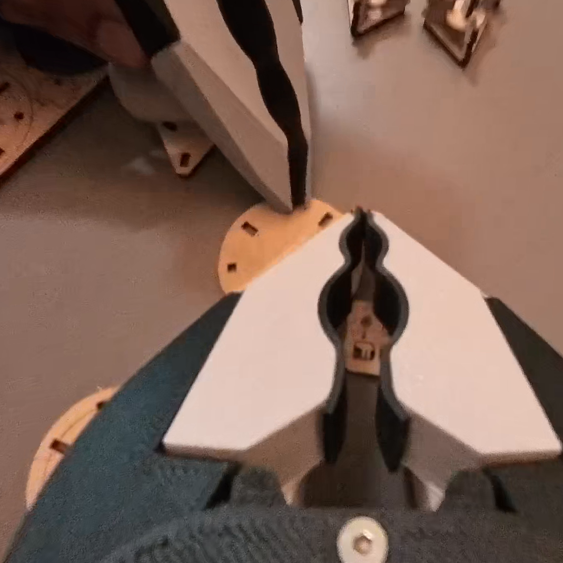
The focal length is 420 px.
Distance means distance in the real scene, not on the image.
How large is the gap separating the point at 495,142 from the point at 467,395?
0.134 m

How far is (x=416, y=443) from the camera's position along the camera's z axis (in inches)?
2.74

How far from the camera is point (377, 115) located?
0.172 m

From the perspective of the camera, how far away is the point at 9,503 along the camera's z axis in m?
0.156

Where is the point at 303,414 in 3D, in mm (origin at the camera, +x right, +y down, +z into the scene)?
(4, 22, 71)

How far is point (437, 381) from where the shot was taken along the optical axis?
0.236ft

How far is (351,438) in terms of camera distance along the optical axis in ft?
0.474

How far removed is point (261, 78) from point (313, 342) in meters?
0.105

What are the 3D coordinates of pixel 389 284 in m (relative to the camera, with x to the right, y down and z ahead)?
(0.027, 0.001, 0.099)

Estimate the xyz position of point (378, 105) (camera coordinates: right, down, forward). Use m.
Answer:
(0.043, -0.076, 0.173)

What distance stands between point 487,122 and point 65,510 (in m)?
0.181

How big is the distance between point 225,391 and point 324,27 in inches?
6.89

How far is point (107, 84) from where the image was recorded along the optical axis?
0.192 meters

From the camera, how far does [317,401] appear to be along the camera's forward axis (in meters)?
0.073

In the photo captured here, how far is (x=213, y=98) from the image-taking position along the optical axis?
0.129 meters

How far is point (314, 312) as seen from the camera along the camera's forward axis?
91 mm
